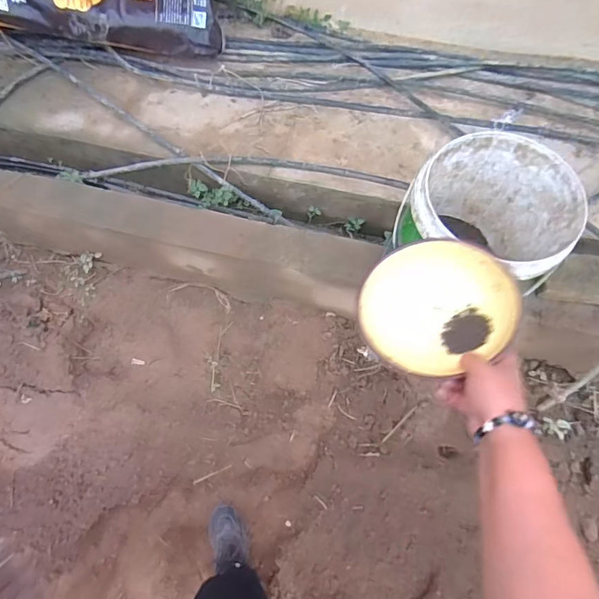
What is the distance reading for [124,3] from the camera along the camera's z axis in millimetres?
1264

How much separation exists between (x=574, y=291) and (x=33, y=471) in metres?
1.480

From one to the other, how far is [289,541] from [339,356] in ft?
1.662

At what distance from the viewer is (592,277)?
1.216 metres

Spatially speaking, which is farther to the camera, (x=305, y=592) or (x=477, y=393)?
(x=305, y=592)

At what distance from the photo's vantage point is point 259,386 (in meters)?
1.320

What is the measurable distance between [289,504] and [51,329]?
0.856 meters

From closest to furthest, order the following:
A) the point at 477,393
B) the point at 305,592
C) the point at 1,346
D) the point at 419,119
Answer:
the point at 477,393 < the point at 305,592 < the point at 1,346 < the point at 419,119

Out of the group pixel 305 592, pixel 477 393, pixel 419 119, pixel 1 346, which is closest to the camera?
pixel 477 393

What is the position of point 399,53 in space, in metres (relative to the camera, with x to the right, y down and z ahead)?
(0.300, -0.776, 1.526)

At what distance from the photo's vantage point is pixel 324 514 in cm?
119.3

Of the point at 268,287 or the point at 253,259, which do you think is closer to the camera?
the point at 253,259

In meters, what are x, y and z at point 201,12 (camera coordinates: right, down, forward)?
(-0.297, -0.843, 1.327)

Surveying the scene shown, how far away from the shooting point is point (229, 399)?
130.7 centimetres

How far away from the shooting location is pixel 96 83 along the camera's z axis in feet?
4.424

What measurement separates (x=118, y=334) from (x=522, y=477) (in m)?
1.194

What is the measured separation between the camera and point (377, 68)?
1.496m

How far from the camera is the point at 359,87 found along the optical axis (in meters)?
1.471

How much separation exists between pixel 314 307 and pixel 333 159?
43.1cm

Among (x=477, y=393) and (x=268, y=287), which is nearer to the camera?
(x=477, y=393)

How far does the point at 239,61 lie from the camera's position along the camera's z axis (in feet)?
4.720

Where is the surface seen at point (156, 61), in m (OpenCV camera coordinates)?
(-0.465, -0.760, 1.415)

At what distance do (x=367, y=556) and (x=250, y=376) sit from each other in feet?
1.817
